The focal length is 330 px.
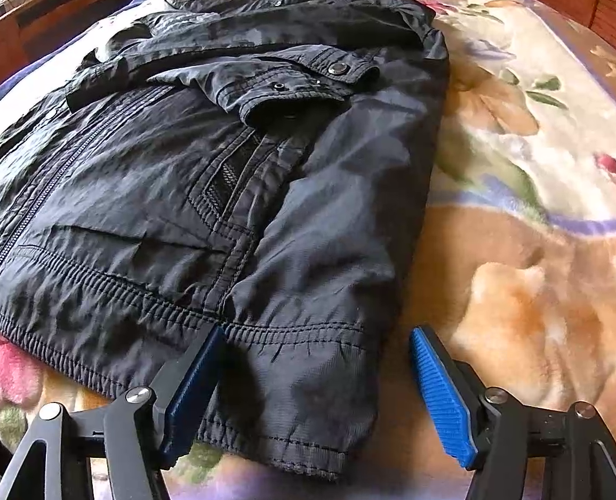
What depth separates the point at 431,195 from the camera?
151 millimetres

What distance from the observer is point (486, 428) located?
2.38 inches

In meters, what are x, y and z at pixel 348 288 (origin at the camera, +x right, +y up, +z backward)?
(0.013, -0.012, -0.102)

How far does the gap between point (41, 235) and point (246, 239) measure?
0.103 metres

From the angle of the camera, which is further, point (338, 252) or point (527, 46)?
point (527, 46)

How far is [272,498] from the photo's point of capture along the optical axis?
0.079 meters

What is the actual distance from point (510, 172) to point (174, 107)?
21.8cm

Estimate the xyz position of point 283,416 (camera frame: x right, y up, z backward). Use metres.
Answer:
(-0.007, -0.048, -0.086)

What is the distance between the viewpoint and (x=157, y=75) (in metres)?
0.237

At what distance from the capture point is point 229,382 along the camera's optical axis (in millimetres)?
97

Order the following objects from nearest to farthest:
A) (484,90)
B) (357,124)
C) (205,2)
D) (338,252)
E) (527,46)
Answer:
(338,252) → (357,124) → (484,90) → (527,46) → (205,2)

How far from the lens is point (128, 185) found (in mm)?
136

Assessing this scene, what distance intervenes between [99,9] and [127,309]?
1887mm

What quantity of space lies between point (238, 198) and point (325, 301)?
6.3cm

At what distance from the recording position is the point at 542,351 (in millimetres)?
95

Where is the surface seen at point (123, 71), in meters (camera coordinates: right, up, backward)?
(-0.174, 0.165, -0.236)

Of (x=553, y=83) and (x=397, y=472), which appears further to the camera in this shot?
(x=553, y=83)

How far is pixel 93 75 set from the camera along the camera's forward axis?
0.230 metres

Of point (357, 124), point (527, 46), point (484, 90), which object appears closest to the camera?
point (357, 124)

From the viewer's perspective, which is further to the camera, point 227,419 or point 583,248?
point 583,248

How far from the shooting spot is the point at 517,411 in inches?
2.33

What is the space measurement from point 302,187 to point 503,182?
0.372 ft

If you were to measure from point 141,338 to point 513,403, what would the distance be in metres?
0.118
